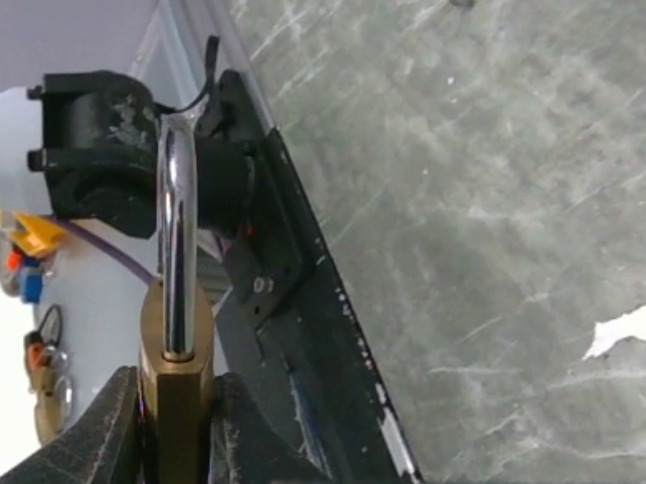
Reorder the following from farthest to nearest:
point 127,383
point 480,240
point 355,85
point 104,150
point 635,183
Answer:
point 355,85, point 104,150, point 480,240, point 635,183, point 127,383

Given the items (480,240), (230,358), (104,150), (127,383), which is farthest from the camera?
(230,358)

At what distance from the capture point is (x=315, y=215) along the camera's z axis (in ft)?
1.474

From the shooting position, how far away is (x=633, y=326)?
275mm

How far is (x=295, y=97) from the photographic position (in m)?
0.483

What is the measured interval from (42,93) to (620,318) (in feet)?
1.045

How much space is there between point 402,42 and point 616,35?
0.128 meters

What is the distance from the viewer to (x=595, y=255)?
0.292 m

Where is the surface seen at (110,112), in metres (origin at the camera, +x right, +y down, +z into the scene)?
(-0.124, -0.075, 0.412)

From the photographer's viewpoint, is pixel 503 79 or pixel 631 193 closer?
pixel 631 193

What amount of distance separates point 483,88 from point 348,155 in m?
0.100

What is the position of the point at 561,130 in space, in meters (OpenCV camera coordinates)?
(0.094, -0.044, 0.313)

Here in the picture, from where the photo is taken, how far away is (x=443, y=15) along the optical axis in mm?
380

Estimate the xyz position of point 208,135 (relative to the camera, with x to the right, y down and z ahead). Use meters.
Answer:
(-0.088, -0.080, 0.549)

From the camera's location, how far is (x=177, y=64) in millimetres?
649

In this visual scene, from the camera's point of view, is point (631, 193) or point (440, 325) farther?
point (440, 325)

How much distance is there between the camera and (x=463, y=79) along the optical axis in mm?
362

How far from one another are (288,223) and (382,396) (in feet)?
0.426

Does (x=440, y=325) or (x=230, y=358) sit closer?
(x=440, y=325)

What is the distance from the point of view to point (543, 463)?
294 millimetres

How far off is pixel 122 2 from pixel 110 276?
0.892ft

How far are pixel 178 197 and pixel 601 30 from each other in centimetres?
24.6

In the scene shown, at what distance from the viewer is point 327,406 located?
0.407 meters
